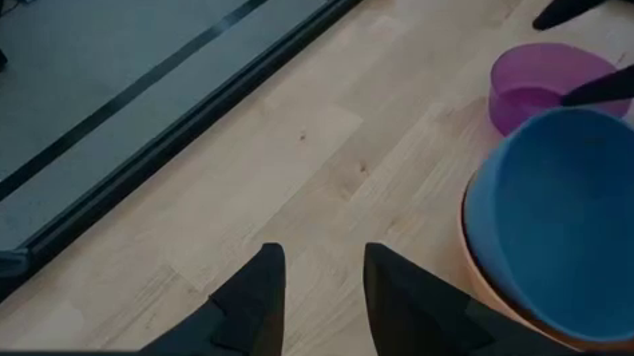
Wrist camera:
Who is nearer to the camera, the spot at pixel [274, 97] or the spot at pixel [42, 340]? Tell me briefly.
The spot at pixel [42, 340], I think.
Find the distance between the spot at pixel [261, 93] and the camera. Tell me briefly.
About 0.495 m from the camera.
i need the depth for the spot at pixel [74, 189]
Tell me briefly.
About 1.381 m.
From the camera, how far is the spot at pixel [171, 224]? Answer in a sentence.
The camera is 0.389 m from the spot at pixel [171, 224].
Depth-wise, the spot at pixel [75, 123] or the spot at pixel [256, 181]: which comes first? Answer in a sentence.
That would be the spot at pixel [256, 181].
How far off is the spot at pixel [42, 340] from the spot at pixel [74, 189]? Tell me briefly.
Just about 1.213 m.
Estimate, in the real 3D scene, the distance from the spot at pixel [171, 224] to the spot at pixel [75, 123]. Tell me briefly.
About 1.426 m apart.
